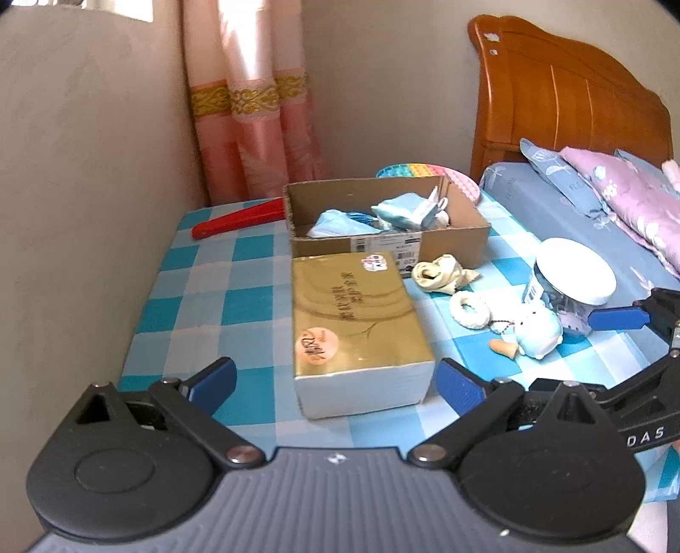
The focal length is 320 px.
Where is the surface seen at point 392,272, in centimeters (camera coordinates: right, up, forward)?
(4.7, 1.1, 26.7)

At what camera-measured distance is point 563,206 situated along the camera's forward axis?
0.76 m

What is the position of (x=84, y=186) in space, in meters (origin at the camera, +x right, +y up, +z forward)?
(-0.237, 0.093, 0.217)

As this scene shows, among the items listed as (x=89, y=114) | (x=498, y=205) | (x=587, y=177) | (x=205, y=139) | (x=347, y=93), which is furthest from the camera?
(x=347, y=93)

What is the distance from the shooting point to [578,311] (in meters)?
0.24

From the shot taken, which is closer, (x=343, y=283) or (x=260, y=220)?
(x=343, y=283)

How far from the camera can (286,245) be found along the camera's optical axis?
0.41m

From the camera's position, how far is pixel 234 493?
1.76 inches

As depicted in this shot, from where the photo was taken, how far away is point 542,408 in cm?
7.3

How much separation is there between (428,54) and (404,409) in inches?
47.45

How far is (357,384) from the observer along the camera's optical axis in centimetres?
20.2

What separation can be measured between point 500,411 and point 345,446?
16.4 cm

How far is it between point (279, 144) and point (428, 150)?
844 millimetres

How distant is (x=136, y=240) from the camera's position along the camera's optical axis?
1.077 feet

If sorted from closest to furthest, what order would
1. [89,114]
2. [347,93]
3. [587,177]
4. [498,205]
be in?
[89,114] < [498,205] < [587,177] < [347,93]

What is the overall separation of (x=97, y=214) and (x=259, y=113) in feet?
1.12

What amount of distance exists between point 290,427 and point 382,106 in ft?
3.75

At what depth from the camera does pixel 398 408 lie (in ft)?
0.76

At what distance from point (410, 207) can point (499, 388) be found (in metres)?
0.26

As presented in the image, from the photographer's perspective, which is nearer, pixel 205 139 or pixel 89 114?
pixel 89 114

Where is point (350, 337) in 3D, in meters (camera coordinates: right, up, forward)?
(0.009, -0.035, 0.213)

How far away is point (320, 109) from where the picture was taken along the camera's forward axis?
1.02 meters

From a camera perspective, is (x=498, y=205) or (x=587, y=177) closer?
(x=498, y=205)
